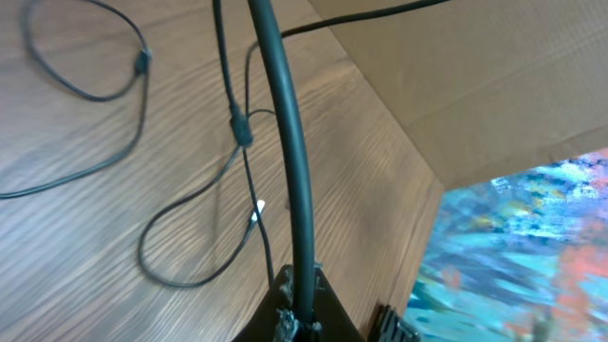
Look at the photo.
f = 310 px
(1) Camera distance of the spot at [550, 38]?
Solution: 53.3 centimetres
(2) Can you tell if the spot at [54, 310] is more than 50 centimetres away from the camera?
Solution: nope
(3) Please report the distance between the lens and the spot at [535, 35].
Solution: 54.0 centimetres
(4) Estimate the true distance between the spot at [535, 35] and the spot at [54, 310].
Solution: 78.0 centimetres
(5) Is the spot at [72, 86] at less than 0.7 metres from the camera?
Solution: yep
